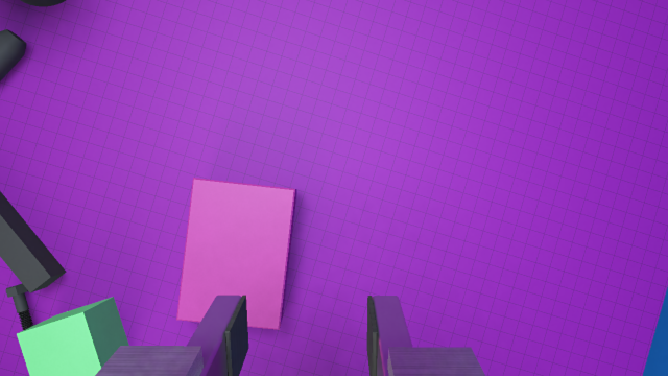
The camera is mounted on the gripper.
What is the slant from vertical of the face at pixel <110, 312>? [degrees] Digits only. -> 0
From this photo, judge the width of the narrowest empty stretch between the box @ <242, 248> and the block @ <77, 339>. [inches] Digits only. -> 1.6
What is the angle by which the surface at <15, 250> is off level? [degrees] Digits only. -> 0
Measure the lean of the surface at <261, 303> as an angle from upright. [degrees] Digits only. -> 90
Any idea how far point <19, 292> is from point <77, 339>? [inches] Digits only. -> 2.2
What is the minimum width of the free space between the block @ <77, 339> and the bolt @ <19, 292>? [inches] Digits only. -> 0.4
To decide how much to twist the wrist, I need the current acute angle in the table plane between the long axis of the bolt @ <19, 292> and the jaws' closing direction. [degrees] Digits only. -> 73
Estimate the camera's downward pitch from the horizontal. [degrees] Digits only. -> 87
